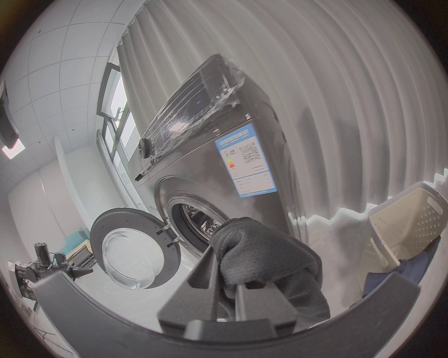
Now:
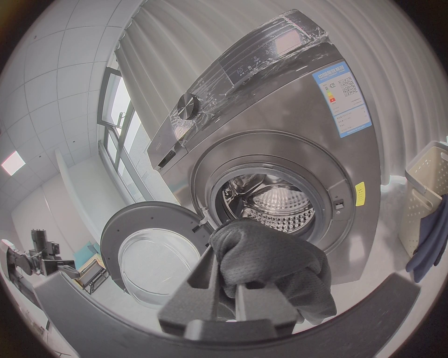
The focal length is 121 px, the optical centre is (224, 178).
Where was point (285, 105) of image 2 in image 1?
[196, 165]
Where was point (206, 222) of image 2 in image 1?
[169, 228]
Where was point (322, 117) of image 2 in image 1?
[223, 178]
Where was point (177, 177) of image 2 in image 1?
[146, 192]
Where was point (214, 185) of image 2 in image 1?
[168, 204]
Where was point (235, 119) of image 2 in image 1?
[170, 166]
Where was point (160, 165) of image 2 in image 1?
[136, 179]
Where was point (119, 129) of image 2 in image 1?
[117, 121]
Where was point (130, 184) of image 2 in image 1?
[124, 175]
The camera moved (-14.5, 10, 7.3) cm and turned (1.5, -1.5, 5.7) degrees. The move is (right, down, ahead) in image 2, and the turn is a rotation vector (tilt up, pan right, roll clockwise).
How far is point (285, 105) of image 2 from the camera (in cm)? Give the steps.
Same point in image 1: (196, 165)
Lens distortion: too large to triangulate
Depth by eye ~ 16.2 cm
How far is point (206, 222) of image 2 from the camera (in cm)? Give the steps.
Same point in image 1: (169, 228)
Lens distortion: too large to triangulate
Depth by eye ~ 41.1 cm
